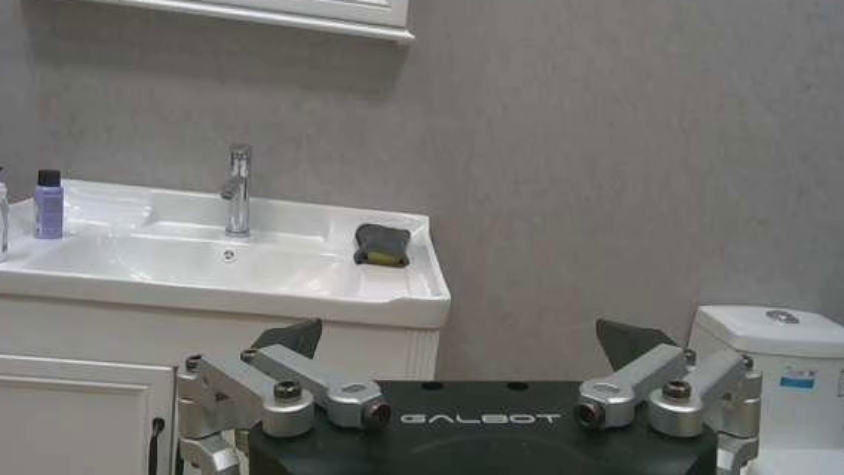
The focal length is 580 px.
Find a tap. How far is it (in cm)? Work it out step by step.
Position in the image: (236, 189)
Edge pixels: (233, 236), (236, 144)
Span in pixels = √((236 - 233)² + (236 - 144)²) = 92 px
Actual span ≈ 19.3 cm
Depth = focal length × actual span / span in pixels = 580 × 19.3 / 92 = 121.7 cm
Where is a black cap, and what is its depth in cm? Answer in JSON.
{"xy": [48, 177], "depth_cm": 99.6}
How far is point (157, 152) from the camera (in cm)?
123.6
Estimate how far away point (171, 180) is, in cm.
124.9
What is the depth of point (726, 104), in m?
1.317
